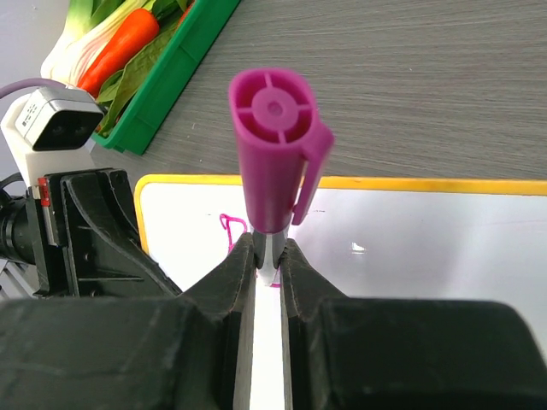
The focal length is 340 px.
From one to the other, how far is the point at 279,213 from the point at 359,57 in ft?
1.149

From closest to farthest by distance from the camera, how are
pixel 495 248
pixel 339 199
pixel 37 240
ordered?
pixel 495 248, pixel 339 199, pixel 37 240

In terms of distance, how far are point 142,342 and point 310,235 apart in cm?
15.0

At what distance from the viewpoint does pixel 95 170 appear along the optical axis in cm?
25.9

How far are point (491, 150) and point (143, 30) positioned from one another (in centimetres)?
47.0

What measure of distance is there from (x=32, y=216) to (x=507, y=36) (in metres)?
0.416

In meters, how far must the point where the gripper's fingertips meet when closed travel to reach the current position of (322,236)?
0.038

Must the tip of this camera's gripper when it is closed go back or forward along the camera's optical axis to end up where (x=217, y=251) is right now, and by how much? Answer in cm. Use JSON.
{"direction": "forward", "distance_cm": 6.4}

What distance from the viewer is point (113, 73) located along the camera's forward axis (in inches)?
19.18

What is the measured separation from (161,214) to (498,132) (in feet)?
0.899

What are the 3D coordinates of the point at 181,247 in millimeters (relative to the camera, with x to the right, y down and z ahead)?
(-64, 29, 228)

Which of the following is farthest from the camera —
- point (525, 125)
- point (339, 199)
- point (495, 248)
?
point (525, 125)

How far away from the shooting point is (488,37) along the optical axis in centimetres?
30.5

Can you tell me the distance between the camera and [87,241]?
9.64 inches

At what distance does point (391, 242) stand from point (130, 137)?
435 mm

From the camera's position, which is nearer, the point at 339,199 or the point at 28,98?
the point at 339,199

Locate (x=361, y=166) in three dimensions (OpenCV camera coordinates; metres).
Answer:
(0.085, -0.037, 0.325)

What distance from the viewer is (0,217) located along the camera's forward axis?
0.259 meters

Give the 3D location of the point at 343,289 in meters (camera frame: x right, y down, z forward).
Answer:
(0.036, 0.045, 0.178)

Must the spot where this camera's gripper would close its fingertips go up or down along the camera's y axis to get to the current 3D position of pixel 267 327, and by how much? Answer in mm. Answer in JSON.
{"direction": "down", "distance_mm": 62}

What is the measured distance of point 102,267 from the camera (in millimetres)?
251

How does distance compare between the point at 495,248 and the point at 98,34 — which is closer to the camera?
the point at 495,248

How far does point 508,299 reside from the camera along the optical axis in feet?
0.452

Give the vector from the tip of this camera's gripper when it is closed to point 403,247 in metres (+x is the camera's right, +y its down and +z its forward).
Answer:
(0.063, 0.002, 0.006)

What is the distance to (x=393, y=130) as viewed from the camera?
0.321 m

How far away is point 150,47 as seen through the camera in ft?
1.620

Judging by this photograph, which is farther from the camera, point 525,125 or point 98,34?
point 98,34
